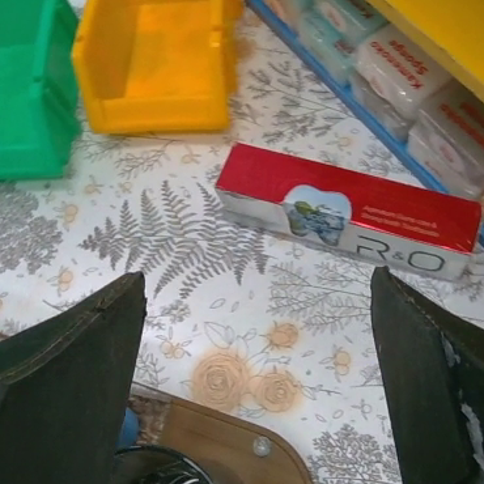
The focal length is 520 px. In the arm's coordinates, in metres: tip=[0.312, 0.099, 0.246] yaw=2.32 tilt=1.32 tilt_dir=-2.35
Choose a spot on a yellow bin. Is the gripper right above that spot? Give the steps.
Yellow bin: at (152, 49)
Where the gripper would land: (305, 387)
Error right in the image ≈ -0.138 m
Error up in the image ≈ 0.313 m
Image right, in the arm's axes = (cos(yaw), sin(yaw)) = (cos(2.32), sin(2.32)) = (-0.681, 0.732)
Image up, in the arm's axes = (-sin(yaw), cos(yaw)) = (-0.732, -0.681)
Move = error right × image right + error up × image up = -0.138 × (-0.681, 0.732) + 0.313 × (-0.732, -0.681) = (-0.135, -0.314) m
Target = tip + move = (0.312, 0.099) + (-0.135, -0.314) = (0.177, -0.215) m
Length of the move = √((-0.135)² + (-0.314)²) = 0.342 m
Lined up (within 0.02 m)? 0.342 ≥ 0.02, so no
